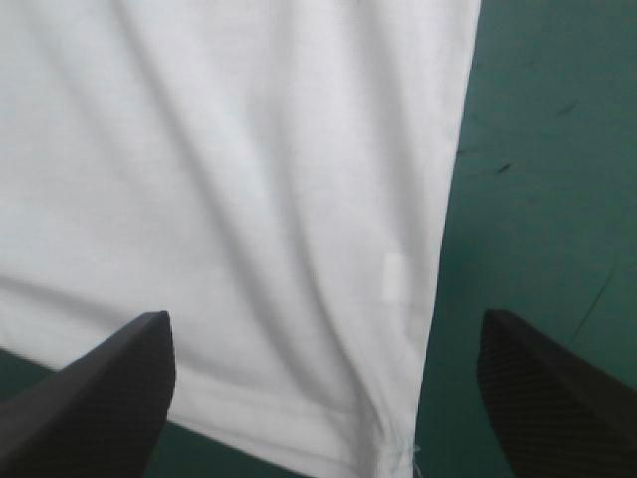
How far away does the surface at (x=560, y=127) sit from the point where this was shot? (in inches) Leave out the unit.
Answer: 8.0
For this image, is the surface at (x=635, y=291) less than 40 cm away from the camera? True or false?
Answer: True.
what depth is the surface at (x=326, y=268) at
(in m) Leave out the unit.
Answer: 0.218
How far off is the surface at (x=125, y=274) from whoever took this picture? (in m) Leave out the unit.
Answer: 0.231
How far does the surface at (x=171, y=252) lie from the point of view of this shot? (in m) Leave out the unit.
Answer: 0.228
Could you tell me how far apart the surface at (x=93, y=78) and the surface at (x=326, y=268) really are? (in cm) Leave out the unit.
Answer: 13.5
